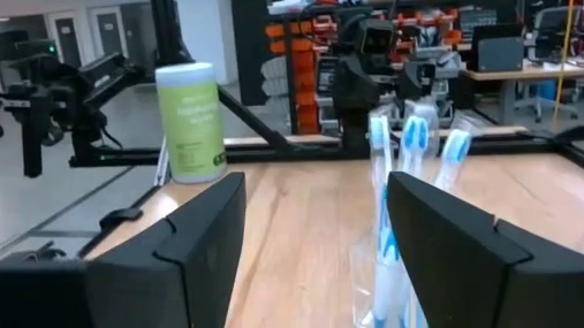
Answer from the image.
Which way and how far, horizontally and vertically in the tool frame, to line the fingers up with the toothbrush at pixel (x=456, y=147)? 14.2 cm right / 7.9 cm down
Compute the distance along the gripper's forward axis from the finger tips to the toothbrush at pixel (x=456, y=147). Roughly 19.8 cm
